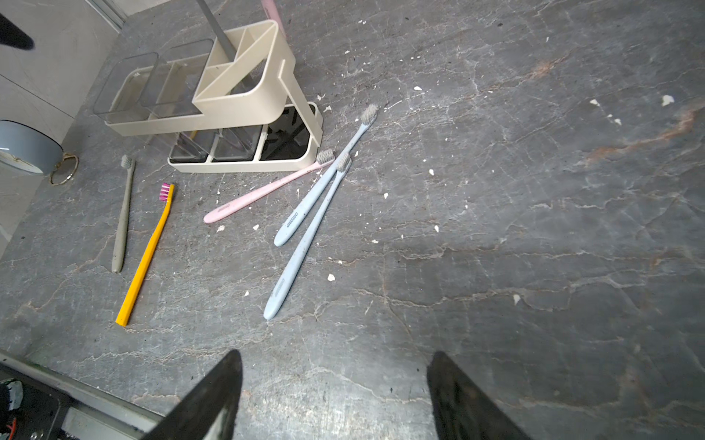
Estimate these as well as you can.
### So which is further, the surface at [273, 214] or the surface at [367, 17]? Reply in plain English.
It would be the surface at [367, 17].

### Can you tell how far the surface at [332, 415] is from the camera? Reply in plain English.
Somewhere near 20.9 centimeters.

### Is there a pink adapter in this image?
nope

